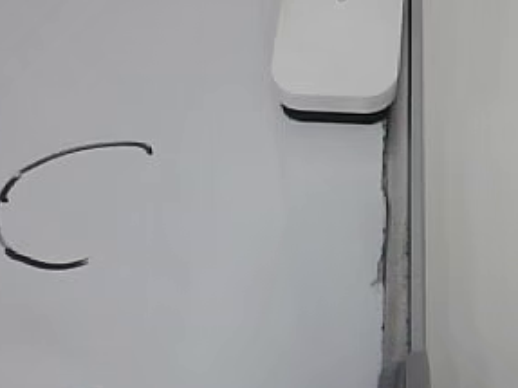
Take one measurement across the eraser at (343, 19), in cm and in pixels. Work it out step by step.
True size ≈ 6.4 cm
Edge pixels: (279, 16), (405, 23)
Size in pixels = √((405 − 279)² + (23 − 16)²) = 126 px
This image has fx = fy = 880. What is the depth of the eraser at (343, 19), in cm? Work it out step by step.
Distance from the camera = focal length × true size ÷ size in pixels = 880 × 6.4 ÷ 126 = 44.7 cm
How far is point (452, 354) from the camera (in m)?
0.370
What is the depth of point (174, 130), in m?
0.434
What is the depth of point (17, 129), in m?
0.436
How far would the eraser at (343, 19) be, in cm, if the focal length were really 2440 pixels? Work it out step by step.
Distance from the camera = focal length × true size ÷ size in pixels = 2440 × 6.4 ÷ 126 = 123.9 cm
